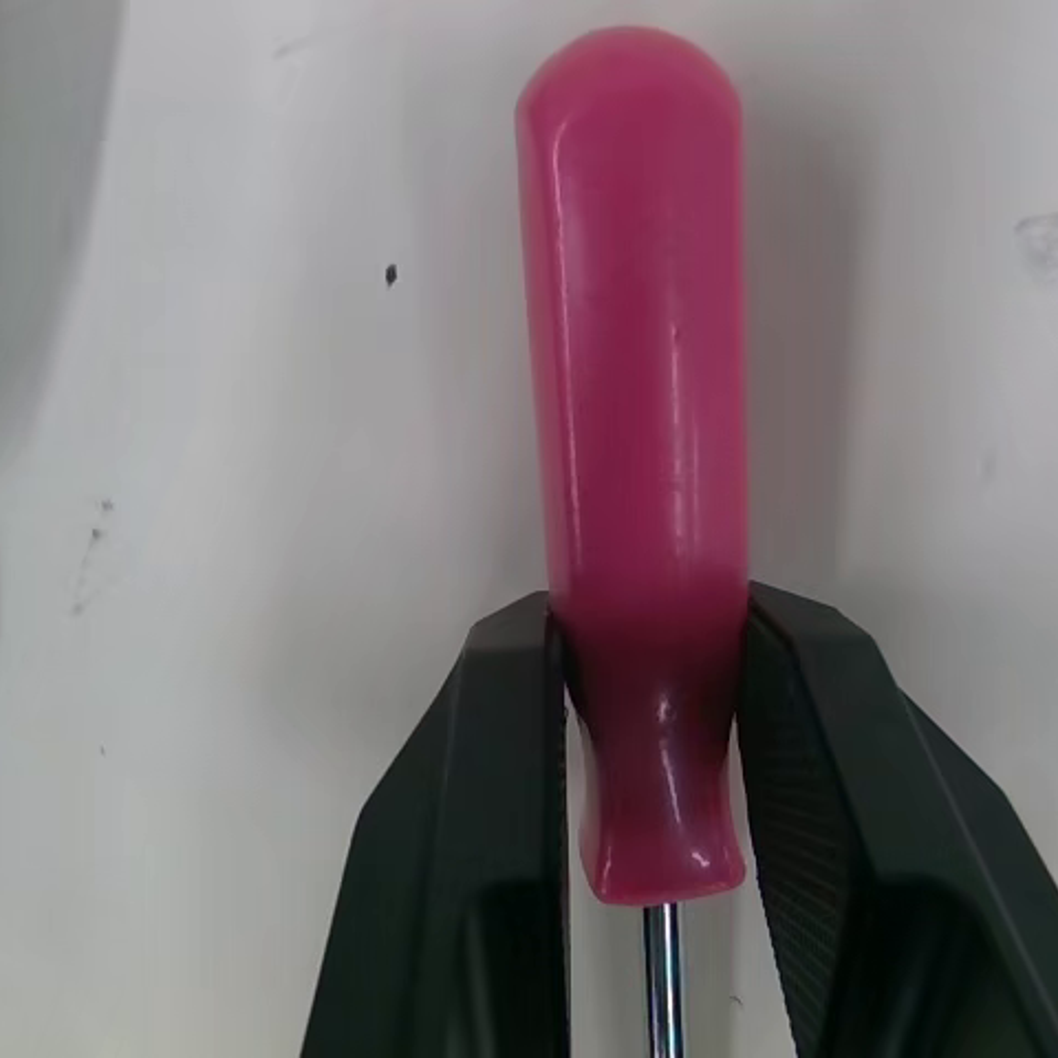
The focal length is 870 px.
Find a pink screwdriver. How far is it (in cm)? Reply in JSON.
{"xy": [629, 120], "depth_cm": 7.4}
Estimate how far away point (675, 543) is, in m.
0.082
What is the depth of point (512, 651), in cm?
7.9
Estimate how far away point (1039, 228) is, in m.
0.088
